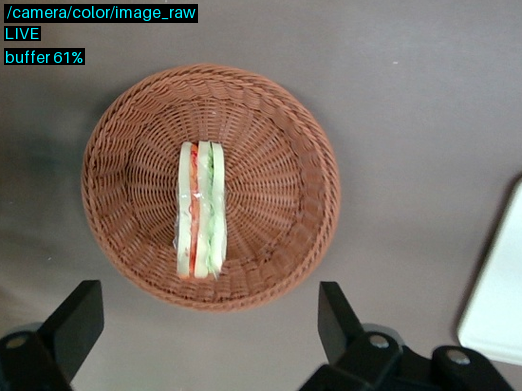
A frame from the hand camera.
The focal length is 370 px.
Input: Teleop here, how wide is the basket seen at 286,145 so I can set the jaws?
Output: 11.5 inches.
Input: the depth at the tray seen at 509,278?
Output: 18.2 inches.
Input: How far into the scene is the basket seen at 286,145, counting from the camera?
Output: 17.3 inches.
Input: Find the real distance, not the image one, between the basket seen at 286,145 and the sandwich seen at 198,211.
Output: 5.2 inches.
